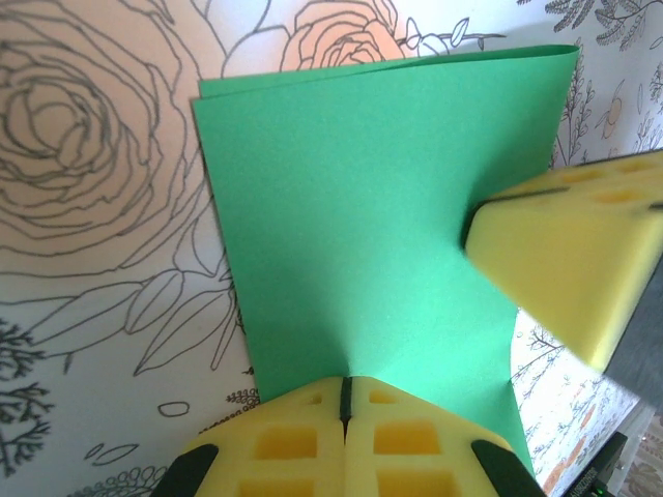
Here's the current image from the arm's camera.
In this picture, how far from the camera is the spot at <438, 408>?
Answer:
I'd estimate 7.4 cm.
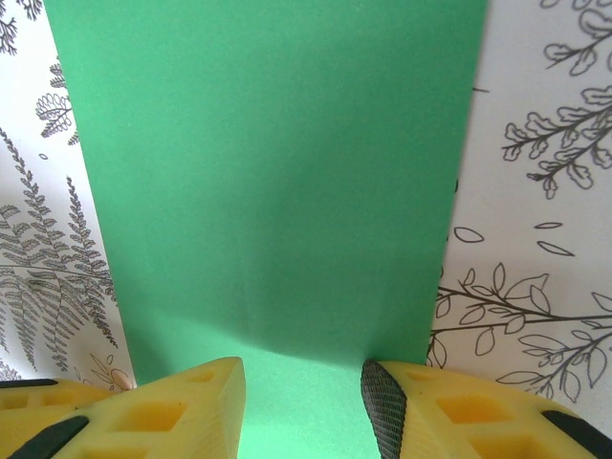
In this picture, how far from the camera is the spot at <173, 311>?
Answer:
I'd estimate 11.1 cm.
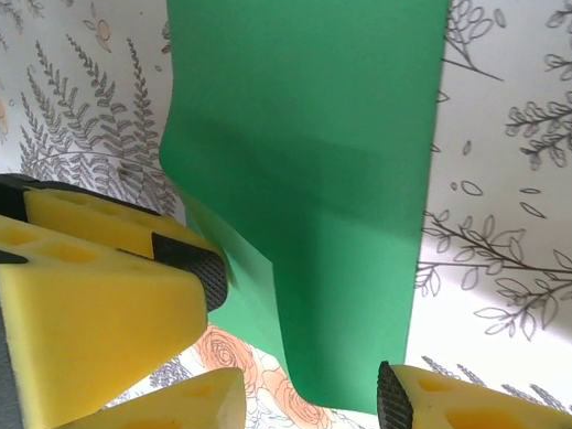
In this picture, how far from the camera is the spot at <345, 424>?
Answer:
I'd estimate 15.4 cm.
